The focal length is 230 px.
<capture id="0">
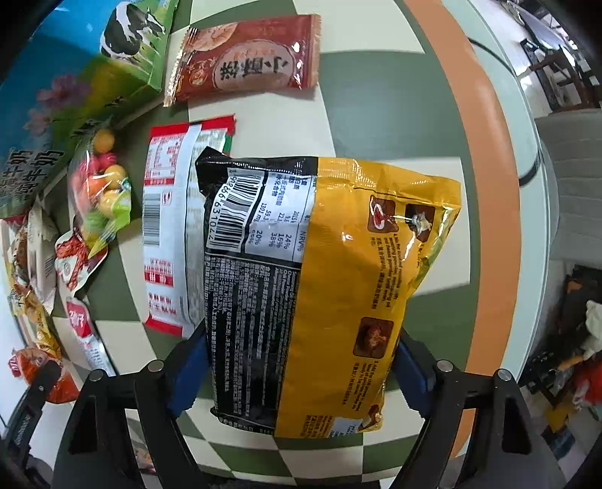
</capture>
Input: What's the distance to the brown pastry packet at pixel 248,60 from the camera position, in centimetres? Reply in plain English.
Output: Measured from the camera, the brown pastry packet at pixel 248,60 is 8.5cm away.
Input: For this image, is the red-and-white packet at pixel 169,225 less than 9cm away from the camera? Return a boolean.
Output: False
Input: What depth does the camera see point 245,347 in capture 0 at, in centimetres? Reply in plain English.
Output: The distance between the camera and point 245,347 in capture 0 comes out to 8.7cm.
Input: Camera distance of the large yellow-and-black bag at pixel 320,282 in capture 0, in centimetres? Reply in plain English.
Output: Relative to the camera, the large yellow-and-black bag at pixel 320,282 in capture 0 sits at a depth of 8.0cm.
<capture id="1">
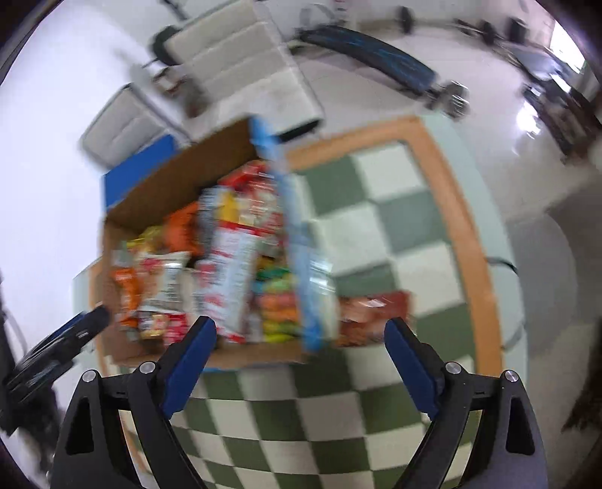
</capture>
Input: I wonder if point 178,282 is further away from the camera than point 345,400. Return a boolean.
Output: True
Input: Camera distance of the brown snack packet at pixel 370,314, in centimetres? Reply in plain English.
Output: The brown snack packet at pixel 370,314 is at a depth of 24.3cm.
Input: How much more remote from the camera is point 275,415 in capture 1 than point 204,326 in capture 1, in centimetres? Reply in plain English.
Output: Point 275,415 in capture 1 sits deeper in the scene than point 204,326 in capture 1, by 16.5cm.
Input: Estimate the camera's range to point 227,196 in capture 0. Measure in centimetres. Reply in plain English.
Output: Along the camera's viewing axis, point 227,196 in capture 0 is 8.3cm out.
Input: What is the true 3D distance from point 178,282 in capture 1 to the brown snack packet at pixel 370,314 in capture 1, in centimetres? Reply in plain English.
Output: Point 178,282 in capture 1 and the brown snack packet at pixel 370,314 in capture 1 are 25.5cm apart.
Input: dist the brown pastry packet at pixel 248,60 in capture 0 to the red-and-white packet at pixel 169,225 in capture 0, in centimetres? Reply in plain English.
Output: The brown pastry packet at pixel 248,60 in capture 0 and the red-and-white packet at pixel 169,225 in capture 0 are 9.9cm apart.
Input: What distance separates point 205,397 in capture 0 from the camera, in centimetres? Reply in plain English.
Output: Looking through the camera, point 205,397 in capture 0 is about 14.4cm away.
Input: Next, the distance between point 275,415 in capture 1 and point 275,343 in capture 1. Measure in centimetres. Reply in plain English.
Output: Measured in 3D, the distance from point 275,415 in capture 1 to point 275,343 in capture 1 is 12.4cm.
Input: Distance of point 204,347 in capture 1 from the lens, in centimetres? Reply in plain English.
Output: From the lens, point 204,347 in capture 1 is about 10.0cm away.
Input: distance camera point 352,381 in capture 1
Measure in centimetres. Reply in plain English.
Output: Point 352,381 in capture 1 sits 24.7cm from the camera.
